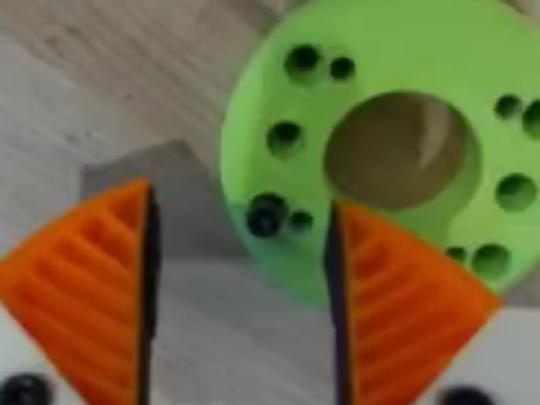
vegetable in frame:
No
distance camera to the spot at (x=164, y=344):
0.239 m
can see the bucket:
No
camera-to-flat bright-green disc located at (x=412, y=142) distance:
0.215 m
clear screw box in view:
No
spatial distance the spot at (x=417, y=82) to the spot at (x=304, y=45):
0.028 m
